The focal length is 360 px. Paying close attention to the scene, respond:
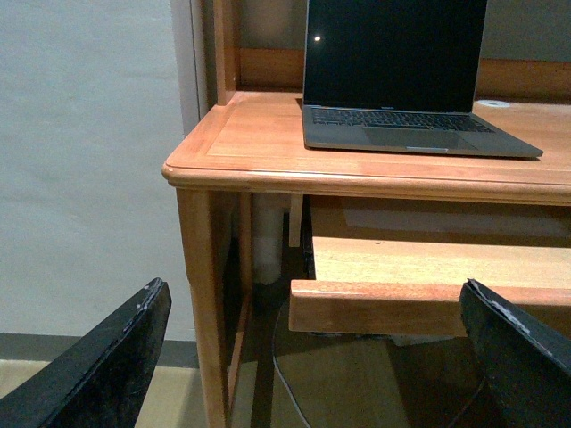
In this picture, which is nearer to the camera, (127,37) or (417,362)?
(127,37)

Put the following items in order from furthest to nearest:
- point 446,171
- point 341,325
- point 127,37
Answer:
point 127,37 → point 446,171 → point 341,325

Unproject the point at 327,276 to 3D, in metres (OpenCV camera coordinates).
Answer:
(0.042, 0.057, 0.351)

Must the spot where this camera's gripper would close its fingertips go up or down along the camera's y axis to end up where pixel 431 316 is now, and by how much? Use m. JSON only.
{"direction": "down", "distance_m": 0.064}

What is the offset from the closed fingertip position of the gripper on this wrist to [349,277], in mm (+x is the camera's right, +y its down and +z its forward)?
(54, 36, 250)

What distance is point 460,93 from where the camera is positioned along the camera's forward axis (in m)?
0.61

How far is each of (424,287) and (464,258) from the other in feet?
0.35

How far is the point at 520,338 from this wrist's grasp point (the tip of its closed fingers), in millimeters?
49

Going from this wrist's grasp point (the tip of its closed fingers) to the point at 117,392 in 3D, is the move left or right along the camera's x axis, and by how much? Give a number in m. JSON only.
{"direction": "left", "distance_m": 0.044}

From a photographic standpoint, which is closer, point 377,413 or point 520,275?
point 520,275

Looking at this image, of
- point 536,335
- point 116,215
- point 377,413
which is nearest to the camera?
point 536,335

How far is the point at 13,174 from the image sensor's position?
0.68 m

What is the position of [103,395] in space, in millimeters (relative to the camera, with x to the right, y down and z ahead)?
(-36, 35, 70)

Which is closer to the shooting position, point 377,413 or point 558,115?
point 558,115

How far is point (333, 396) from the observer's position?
0.93 meters

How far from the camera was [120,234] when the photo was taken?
0.75 meters

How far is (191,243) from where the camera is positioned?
17.10 inches

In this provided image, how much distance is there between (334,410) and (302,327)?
701 mm

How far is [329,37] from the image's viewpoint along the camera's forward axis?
1.920ft

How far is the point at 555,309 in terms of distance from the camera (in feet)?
1.01

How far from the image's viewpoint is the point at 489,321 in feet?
0.29

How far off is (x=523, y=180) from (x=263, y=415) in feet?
2.57

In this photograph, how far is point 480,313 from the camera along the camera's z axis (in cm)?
9.1

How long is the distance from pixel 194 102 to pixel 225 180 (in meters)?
0.36

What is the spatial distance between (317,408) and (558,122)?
815 mm

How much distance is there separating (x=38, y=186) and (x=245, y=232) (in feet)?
1.56

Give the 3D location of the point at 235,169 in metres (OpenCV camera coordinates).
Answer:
(-0.053, -0.053, 0.380)
